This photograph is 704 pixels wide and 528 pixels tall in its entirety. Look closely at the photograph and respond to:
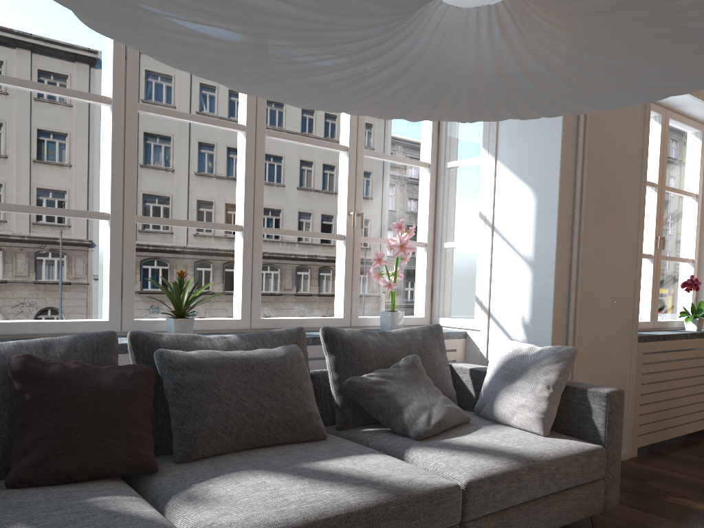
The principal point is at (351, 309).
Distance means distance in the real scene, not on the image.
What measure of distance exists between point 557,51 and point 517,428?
222 cm

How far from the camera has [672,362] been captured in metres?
4.32

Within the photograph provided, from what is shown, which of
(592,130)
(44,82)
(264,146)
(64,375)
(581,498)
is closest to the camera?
(64,375)

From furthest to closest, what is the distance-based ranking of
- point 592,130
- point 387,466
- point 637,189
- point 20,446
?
1. point 637,189
2. point 592,130
3. point 387,466
4. point 20,446

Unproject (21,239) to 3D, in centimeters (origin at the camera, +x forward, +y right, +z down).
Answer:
(5059, -2749, -584)

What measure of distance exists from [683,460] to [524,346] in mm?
1803

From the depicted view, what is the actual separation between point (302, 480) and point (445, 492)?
0.50 meters

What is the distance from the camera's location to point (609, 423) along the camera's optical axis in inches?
109

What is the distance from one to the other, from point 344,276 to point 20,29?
2665 centimetres

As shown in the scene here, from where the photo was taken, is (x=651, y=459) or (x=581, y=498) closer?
(x=581, y=498)

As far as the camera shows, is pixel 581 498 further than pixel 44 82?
No

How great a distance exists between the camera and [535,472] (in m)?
2.42

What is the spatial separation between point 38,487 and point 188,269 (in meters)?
51.4

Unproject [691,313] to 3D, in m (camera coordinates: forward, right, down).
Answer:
(4.78, 2.67, 0.03)

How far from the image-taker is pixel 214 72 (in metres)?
1.07

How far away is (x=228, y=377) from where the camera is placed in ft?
7.78

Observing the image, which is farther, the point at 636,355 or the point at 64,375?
the point at 636,355

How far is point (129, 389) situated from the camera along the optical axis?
214cm

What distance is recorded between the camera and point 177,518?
180 centimetres

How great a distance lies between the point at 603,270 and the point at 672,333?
3.44 feet

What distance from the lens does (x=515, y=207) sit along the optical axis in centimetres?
361

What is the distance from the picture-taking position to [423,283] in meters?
17.3

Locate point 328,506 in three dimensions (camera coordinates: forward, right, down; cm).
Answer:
(186, -7, 60)
